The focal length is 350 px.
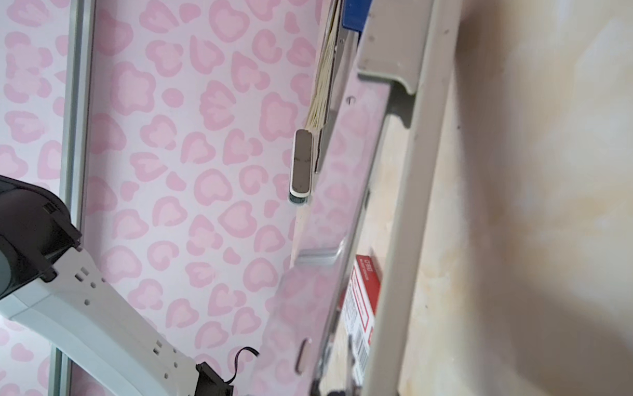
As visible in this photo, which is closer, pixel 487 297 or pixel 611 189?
pixel 611 189

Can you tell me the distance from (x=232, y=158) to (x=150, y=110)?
16.6 cm

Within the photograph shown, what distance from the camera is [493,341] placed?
0.312 feet

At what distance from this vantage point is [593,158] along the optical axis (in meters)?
0.068

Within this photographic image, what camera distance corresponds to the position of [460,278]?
115 mm

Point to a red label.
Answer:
(361, 310)

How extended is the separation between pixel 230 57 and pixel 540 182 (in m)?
0.722

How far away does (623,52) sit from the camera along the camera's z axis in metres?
0.064

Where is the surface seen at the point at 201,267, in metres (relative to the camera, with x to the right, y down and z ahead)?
(-0.233, 0.138, 0.758)

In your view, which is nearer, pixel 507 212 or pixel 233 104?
pixel 507 212

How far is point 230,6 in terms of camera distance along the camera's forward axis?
71.2 cm

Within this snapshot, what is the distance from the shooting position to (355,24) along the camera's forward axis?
0.237 m

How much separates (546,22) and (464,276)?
74 mm

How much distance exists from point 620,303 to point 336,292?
58mm

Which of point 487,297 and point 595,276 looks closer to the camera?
point 595,276

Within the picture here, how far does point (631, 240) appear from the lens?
59 mm

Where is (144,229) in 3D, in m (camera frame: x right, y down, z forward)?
(-0.334, 0.061, 0.736)

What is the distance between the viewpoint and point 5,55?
0.679m
